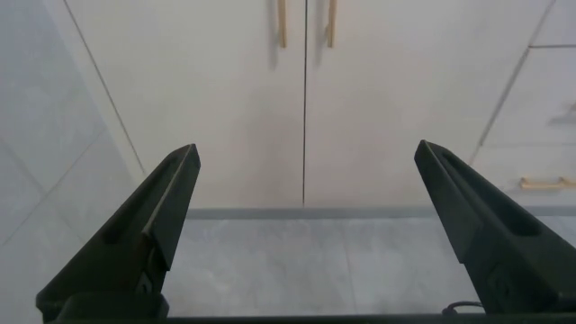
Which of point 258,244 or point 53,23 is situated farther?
point 258,244

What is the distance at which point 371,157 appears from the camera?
71.5cm

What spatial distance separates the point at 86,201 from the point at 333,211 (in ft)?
2.198

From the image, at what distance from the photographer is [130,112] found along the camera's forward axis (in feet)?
2.078

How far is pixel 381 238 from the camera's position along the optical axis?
0.914 metres

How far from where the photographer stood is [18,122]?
447mm

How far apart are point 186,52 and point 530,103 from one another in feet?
2.304

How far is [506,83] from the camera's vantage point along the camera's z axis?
57.8 cm

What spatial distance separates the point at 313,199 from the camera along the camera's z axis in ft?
2.713

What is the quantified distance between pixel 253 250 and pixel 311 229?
198mm

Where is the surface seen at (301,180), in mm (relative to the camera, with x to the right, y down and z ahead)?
(39, 42, 775)

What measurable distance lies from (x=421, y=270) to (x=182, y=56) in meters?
0.814

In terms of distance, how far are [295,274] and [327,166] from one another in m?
0.335

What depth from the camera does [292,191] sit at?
802mm

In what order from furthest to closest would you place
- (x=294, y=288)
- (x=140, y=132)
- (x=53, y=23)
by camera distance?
(x=294, y=288), (x=140, y=132), (x=53, y=23)

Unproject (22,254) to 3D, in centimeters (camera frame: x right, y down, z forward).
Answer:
(-41.5, 14.1, 45.3)

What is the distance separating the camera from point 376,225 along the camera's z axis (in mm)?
951

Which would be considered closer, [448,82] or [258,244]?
[448,82]

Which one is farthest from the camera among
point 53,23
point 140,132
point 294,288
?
point 294,288

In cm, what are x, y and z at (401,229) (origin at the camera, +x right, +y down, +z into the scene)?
(36.6, 21.0, 93.2)

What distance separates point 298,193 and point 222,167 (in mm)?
218

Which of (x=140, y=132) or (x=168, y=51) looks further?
(x=140, y=132)

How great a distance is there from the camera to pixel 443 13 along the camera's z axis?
49.0cm
